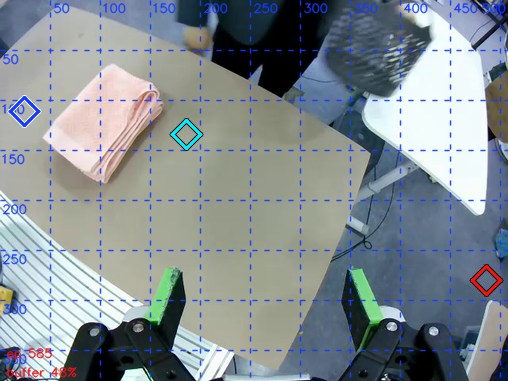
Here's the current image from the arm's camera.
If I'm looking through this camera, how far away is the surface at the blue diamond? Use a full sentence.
The estimated depth of the surface at the blue diamond from the camera is 22.9 inches.

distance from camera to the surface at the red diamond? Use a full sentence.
Measured from the camera, the surface at the red diamond is 66.1 inches away.

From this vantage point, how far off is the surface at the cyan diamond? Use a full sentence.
The distance between the lens and the surface at the cyan diamond is 25.6 inches.

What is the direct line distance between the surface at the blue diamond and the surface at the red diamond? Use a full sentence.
The direct distance between the surface at the blue diamond and the surface at the red diamond works out to 111.8 inches.

